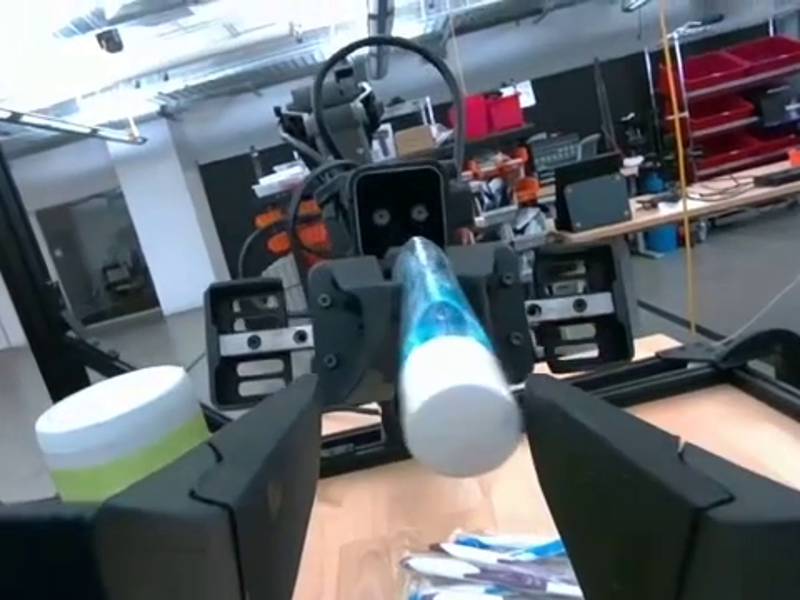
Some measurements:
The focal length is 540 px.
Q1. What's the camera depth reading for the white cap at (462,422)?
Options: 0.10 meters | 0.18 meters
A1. 0.10 meters

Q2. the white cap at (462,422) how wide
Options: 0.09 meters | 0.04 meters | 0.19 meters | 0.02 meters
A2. 0.02 meters

